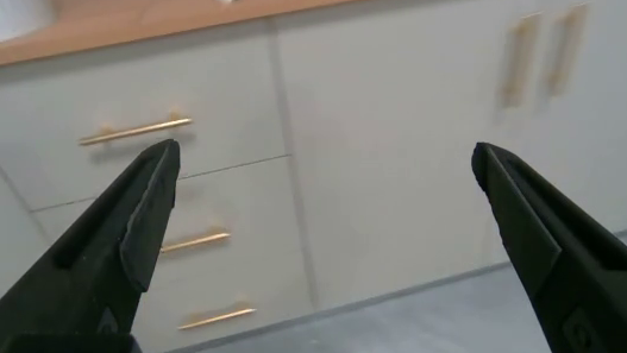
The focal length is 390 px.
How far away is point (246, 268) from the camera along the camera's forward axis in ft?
2.527

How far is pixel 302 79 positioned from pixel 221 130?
0.144 metres

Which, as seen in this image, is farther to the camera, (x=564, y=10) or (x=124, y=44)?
(x=564, y=10)

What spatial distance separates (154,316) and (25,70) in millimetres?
524

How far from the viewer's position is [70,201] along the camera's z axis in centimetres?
58.1

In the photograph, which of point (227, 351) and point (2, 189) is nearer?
point (2, 189)

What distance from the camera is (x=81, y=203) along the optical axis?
589 mm

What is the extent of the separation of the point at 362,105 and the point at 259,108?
0.553 ft

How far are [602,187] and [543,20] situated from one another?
55.4 cm

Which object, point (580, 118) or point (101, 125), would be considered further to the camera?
point (580, 118)

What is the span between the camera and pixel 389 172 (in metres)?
0.740

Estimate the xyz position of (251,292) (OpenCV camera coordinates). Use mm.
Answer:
(-131, 244, 821)

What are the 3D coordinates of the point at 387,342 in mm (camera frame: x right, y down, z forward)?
(175, 398, 949)

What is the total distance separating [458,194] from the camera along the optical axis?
83.9 centimetres

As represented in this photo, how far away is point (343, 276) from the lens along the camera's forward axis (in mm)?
877

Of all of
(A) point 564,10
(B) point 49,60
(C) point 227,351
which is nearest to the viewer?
(B) point 49,60

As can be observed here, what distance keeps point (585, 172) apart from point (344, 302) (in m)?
0.646

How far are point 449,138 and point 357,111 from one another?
213 mm

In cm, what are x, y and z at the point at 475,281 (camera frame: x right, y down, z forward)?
(43.0, 27.9, 105.9)

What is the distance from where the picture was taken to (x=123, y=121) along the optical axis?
0.532 metres

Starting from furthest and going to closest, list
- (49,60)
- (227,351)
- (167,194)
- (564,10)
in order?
(227,351) > (564,10) > (49,60) > (167,194)

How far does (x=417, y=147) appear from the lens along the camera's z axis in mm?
725

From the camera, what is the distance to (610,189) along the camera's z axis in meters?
1.000
